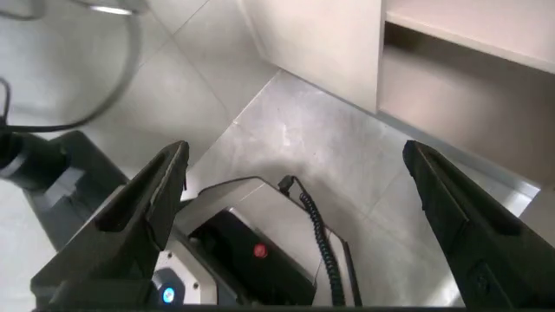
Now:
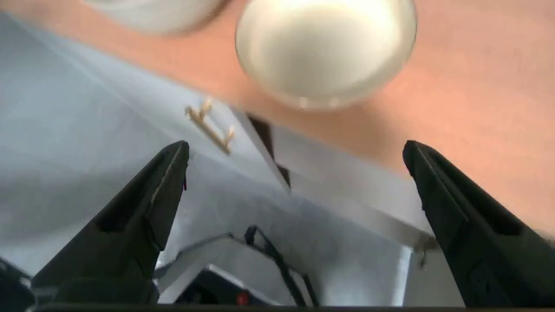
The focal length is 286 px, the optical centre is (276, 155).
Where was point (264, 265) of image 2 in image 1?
[295, 218]
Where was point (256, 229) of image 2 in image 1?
[294, 178]
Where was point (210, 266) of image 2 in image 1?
[230, 209]
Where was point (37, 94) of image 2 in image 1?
out of view
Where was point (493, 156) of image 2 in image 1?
out of view
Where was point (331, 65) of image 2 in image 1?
out of view
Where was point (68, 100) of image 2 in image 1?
out of view
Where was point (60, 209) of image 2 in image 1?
[93, 94]
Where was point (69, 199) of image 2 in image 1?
[105, 87]
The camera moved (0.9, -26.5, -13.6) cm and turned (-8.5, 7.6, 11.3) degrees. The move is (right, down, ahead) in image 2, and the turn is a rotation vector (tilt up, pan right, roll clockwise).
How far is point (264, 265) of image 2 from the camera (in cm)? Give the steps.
Match in image 1: (295, 218)
Lens distortion: small
Corrected for the turn = (295, 218) rotated by (8.5, -7.6, -11.3) degrees = (265, 174)
Parallax in y = 174 − 265 = -91 px
Pixels from centre = 174 − 155 = 19 px
Depth = (focal length × move down − pixels from centre × move ahead) / parallax = (286 × (-26.5) − 19 × (-13.6)) / (-91) = (-7579 − (-258.4)) / (-91) = -7320.6 / (-91) = 80.4 cm
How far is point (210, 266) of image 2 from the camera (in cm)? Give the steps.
Match in image 1: (230, 209)
Lens distortion: small
Corrected for the turn = (230, 209) rotated by (8.5, -7.6, -11.3) degrees = (199, 179)
Parallax in y = 179 − 266 = -87 px
Pixels from centre = 179 − 155 = 24 px
Depth = (focal length × move down − pixels from centre × move ahead) / parallax = (286 × (-26.5) − 24 × (-13.6)) / (-87) = (-7579 − (-326.4)) / (-87) = -7252.6 / (-87) = 83.4 cm
